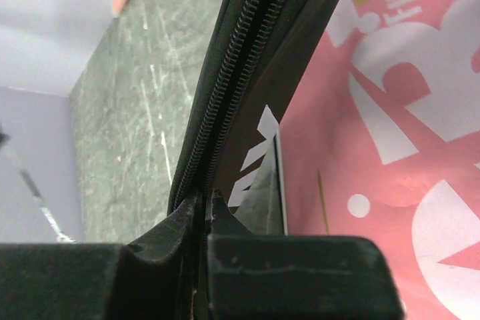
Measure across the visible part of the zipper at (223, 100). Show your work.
True size: about 1.2 cm
Endpoints: (210, 95), (238, 107)
Size in pixels = sqrt((238 - 210)^2 + (107 - 95)^2) = 30 px
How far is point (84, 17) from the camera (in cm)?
56.1
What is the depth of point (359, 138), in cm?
19.4
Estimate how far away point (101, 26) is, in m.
0.593
